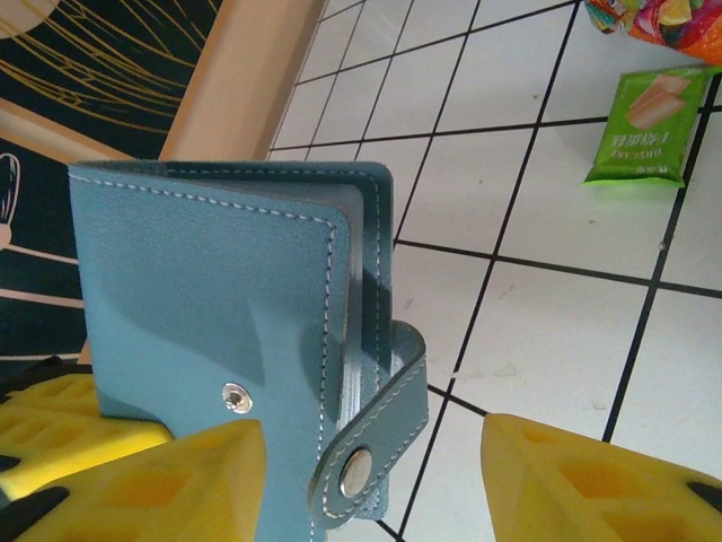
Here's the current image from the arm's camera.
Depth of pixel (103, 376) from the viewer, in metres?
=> 0.120m.
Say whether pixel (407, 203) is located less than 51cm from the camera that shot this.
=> Yes.
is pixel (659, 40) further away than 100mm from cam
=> Yes.
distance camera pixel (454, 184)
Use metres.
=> 0.354m.
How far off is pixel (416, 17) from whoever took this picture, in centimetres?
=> 46.1cm.
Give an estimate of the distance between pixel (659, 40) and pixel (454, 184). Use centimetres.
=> 15.4cm.
